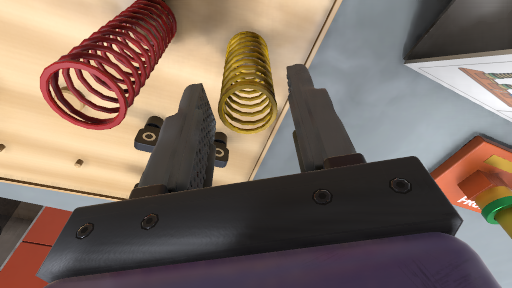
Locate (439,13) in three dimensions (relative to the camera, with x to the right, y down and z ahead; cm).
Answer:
(13.8, -9.8, 19.6)

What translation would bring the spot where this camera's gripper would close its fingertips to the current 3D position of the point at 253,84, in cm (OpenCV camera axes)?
(0.3, -0.2, -2.0)

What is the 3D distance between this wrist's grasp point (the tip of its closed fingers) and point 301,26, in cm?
8.0

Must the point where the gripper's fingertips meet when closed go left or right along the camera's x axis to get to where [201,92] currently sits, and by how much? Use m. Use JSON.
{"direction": "left", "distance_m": 0.025}

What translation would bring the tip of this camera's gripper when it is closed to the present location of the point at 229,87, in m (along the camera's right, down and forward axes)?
(-0.009, -0.001, -0.016)

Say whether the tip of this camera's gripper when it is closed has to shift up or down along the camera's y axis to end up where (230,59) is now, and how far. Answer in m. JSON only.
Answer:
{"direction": "up", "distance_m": 0.028}

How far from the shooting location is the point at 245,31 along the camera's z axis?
192 mm

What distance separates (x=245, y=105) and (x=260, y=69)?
0.028 m

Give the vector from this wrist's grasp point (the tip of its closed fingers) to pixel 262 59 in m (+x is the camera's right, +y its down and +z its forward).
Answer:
(0.008, -0.026, 0.014)

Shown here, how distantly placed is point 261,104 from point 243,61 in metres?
0.029

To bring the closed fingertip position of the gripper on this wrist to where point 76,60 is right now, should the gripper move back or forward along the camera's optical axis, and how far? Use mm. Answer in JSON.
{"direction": "back", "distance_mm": 54}

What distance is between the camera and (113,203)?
0.073 meters

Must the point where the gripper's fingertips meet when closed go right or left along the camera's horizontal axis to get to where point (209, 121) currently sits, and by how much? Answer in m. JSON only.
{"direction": "left", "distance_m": 0.022}

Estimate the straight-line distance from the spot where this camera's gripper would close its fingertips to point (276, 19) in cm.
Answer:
7.4

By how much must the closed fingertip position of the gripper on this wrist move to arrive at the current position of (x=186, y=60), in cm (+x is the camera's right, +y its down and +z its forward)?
(-5.1, -3.8, 5.5)

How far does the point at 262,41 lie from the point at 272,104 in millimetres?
78

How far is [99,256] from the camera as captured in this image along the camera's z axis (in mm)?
61

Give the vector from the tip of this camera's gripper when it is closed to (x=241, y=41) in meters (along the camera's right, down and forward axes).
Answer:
(-0.006, -0.044, 0.032)

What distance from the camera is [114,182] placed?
296 mm

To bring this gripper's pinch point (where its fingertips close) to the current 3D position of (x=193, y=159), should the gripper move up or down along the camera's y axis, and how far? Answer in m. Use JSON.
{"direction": "down", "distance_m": 0.034}
